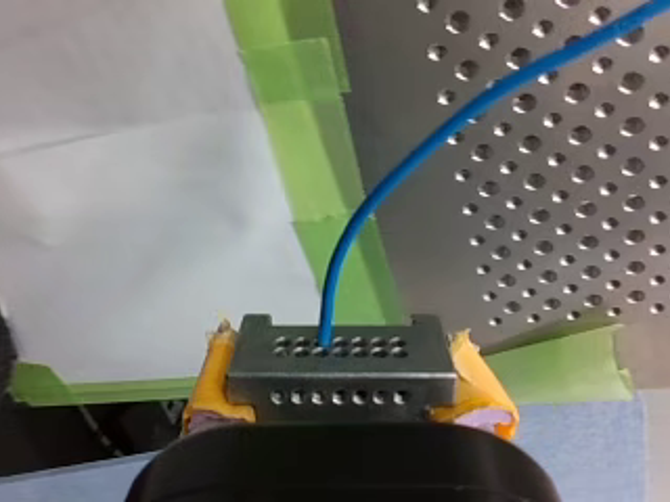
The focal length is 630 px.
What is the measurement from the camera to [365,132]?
0.287 m

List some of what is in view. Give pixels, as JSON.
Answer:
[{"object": "blue cable", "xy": [375, 197]}]

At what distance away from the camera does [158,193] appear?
34.1cm

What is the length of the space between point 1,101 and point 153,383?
22.9 cm

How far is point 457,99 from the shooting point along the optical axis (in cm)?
26.8

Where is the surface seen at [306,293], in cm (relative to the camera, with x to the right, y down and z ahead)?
(-1.6, 2.5, 36.5)

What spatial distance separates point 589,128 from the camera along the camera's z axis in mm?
268

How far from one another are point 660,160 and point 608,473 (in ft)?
0.836

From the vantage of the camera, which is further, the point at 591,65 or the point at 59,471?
the point at 59,471

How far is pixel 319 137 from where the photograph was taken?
29.2cm

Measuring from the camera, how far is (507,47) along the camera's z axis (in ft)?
0.822

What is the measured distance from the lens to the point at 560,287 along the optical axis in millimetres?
326

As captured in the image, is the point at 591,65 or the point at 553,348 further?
the point at 553,348

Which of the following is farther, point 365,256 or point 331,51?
point 365,256

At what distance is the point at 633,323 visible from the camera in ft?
1.100

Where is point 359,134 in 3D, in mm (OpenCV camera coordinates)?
(11, -53, 288)

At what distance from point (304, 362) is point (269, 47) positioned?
0.188 meters

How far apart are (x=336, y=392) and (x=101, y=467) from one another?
1.258 feet
